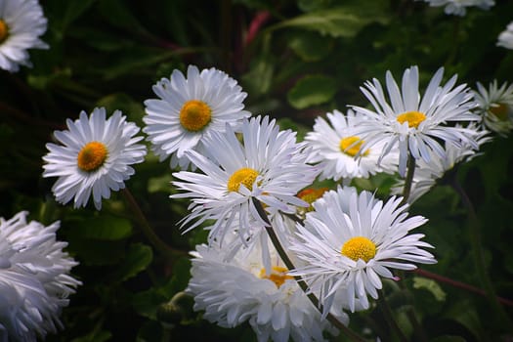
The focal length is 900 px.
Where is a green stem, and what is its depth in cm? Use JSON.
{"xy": [149, 228], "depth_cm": 34.9}
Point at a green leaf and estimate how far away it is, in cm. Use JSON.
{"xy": [103, 228], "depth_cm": 38.9}
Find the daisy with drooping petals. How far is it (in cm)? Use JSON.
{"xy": [244, 177], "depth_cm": 28.2}
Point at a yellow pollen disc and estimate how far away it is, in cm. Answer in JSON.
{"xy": [359, 248], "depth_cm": 26.9}
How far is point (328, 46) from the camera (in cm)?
47.9
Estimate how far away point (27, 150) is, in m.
0.460
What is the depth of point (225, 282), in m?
0.302
